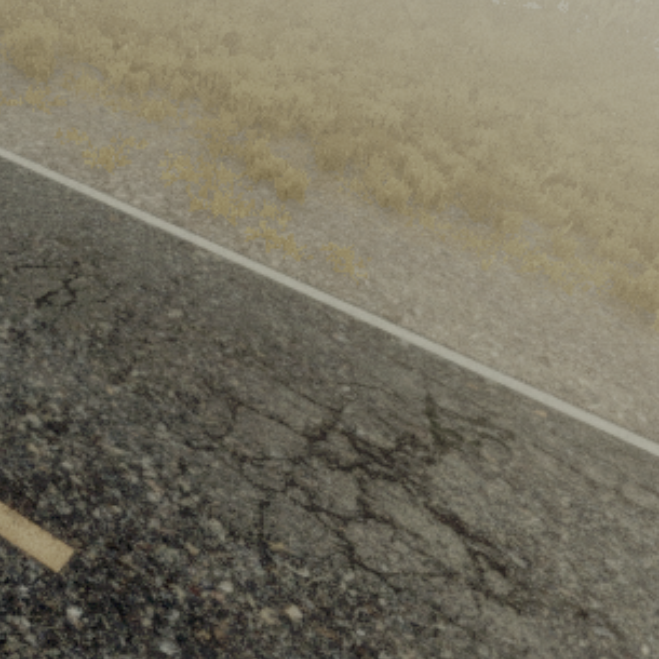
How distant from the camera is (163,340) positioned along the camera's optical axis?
5.93 m

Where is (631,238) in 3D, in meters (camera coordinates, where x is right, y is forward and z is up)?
(3.95, 10.13, 1.30)

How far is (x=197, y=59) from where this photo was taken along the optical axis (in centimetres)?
1054

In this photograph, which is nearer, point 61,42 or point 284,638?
point 284,638

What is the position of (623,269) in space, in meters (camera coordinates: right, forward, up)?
(3.29, 8.76, 0.77)

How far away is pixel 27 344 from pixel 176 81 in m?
5.72

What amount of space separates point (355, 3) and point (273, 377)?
39.0 ft

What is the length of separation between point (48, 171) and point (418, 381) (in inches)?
182

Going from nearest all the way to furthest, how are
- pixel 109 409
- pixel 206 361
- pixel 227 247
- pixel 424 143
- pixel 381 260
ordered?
1. pixel 109 409
2. pixel 206 361
3. pixel 227 247
4. pixel 381 260
5. pixel 424 143

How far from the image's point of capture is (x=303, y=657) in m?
4.42

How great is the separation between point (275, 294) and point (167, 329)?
128cm

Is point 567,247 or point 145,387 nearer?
point 145,387

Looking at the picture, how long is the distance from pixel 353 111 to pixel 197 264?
14.3 ft

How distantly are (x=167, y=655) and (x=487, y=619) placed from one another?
6.86 feet

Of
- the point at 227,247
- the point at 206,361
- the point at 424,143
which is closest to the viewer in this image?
the point at 206,361

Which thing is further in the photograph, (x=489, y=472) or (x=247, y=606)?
(x=489, y=472)

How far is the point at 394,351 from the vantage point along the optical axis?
22.3 feet

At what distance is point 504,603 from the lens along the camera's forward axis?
5133 mm

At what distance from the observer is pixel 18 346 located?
537 cm

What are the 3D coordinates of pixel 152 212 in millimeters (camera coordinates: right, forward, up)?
(-2008, 7506, 1322)

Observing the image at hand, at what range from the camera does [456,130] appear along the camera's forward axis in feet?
35.6

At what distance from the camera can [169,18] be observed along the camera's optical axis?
12107 millimetres

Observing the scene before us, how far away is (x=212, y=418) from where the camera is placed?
548 centimetres
